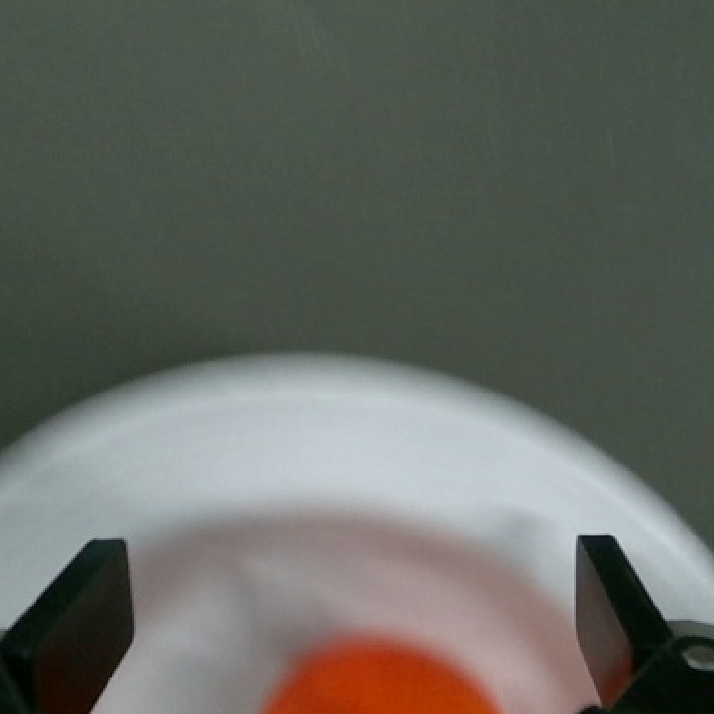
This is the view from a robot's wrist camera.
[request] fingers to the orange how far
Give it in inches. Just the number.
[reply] 1.8
